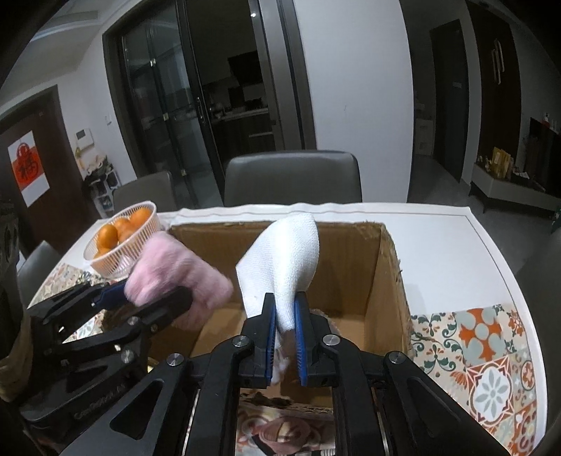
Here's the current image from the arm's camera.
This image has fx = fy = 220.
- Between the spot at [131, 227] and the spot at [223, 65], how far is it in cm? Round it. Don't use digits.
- Three hundred forty-four centimetres
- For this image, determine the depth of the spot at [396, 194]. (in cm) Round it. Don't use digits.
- One hundred twenty-five centimetres
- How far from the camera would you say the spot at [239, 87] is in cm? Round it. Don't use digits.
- Two hundred eighty-two centimetres
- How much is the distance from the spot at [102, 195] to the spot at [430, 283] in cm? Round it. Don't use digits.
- Two hundred thirty-eight centimetres
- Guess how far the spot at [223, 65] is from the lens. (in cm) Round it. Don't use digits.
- Two hundred forty-seven centimetres
